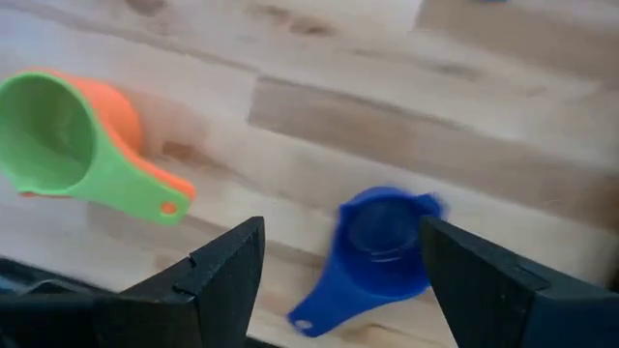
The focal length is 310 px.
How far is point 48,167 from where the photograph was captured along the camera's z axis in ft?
0.746

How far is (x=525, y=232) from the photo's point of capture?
24.4cm

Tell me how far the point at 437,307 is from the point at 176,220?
0.721ft

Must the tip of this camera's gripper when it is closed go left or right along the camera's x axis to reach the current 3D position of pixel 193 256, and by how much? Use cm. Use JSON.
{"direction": "left", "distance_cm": 4.0}

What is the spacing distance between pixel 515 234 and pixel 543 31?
0.150 metres

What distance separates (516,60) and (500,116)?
0.040 meters

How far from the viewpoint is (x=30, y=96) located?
8.28 inches

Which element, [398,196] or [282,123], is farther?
[282,123]

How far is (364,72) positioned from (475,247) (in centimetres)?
18.1

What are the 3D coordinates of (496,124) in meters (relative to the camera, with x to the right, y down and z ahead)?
(0.134, -0.038, 0.231)

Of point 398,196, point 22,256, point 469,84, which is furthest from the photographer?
point 22,256

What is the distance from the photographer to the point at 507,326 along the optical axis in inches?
2.55

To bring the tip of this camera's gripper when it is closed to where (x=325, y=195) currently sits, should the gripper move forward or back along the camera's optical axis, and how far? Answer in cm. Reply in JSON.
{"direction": "forward", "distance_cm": 14.3}

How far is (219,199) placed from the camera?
10.24 inches

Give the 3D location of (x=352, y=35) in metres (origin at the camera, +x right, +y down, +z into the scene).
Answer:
(0.027, -0.102, 0.229)

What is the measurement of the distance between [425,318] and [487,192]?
0.117 meters

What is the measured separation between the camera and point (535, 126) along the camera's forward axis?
0.229 metres

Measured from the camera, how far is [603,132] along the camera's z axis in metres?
0.226

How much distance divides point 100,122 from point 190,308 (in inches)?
7.62

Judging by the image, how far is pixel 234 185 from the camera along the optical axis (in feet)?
0.842

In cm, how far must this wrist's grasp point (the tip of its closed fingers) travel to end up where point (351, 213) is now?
11.7

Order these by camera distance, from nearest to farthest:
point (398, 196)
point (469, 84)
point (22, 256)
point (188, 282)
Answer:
point (188, 282)
point (398, 196)
point (469, 84)
point (22, 256)

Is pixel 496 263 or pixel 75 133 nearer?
pixel 496 263

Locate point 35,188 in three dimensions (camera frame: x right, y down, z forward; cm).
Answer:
(-18.9, 0.9, 20.9)

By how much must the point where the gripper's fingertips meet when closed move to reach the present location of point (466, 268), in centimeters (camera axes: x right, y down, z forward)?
(2.7, 0.5, -3.1)

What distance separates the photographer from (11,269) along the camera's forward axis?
0.288m
